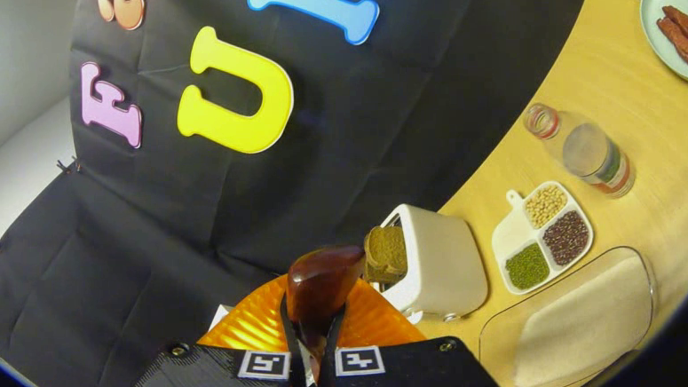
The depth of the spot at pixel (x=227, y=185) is 77.7 centimeters.
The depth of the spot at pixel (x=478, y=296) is 41.8 centimeters.
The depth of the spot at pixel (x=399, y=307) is 40.2 centimeters.
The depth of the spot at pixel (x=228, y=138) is 68.8 centimeters.
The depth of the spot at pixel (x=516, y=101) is 54.1 centimeters.
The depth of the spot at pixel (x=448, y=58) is 50.6 centimeters.
